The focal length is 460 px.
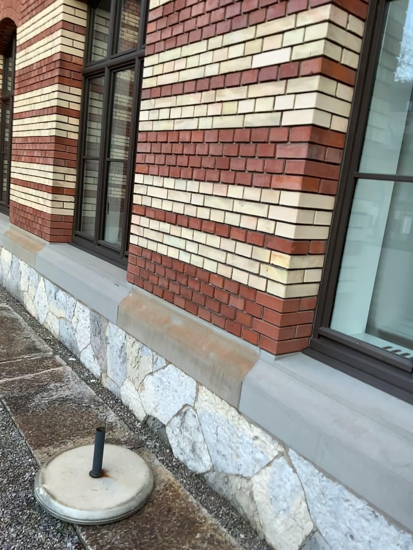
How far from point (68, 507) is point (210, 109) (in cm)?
212

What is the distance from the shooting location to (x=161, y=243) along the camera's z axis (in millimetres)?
2961

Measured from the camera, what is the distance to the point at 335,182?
6.80 ft

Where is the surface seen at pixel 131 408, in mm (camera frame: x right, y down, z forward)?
(-508, 951, 3104)

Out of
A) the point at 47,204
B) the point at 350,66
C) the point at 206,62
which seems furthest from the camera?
the point at 47,204

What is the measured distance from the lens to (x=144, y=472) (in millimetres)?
2375

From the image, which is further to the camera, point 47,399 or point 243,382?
point 47,399

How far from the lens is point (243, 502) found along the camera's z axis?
2.25 metres

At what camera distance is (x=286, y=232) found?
214 centimetres

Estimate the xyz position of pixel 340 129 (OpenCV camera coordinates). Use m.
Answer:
(0.60, -0.63, 2.03)

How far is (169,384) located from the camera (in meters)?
2.77

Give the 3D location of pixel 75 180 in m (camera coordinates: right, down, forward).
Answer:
(-1.36, -0.93, 4.76)

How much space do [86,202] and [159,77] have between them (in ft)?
7.16

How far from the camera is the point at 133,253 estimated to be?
3266mm

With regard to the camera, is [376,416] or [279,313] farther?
[279,313]

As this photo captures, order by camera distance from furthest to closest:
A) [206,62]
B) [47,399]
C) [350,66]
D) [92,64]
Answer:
[92,64] → [47,399] → [206,62] → [350,66]

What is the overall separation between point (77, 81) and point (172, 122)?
2223 millimetres

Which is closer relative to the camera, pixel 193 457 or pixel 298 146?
pixel 298 146

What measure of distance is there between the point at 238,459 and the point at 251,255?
1014 millimetres

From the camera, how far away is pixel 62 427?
2787 millimetres

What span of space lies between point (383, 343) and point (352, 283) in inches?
21.6

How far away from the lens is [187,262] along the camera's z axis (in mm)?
2732

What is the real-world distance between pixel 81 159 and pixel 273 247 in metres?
3.18
